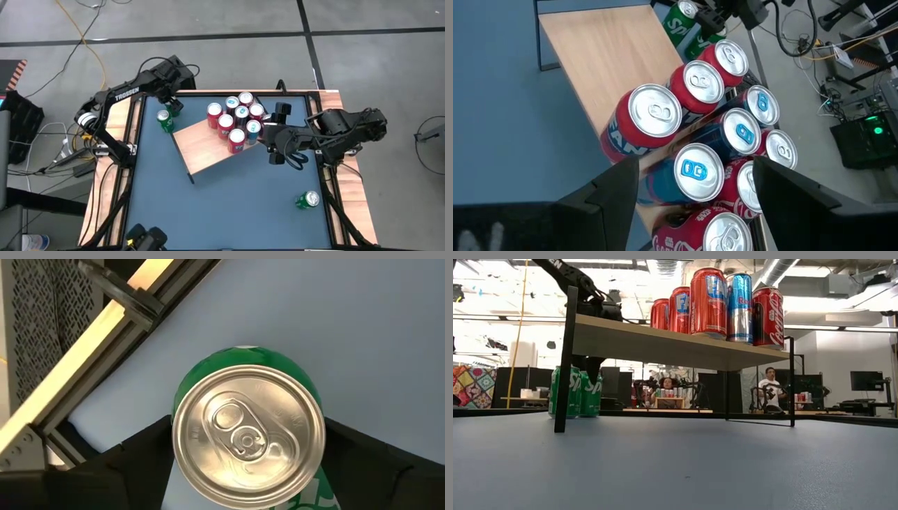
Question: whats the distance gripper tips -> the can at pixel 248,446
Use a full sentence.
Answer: Measured from the fingertips, the can at pixel 248,446 is 2.5 centimeters away.

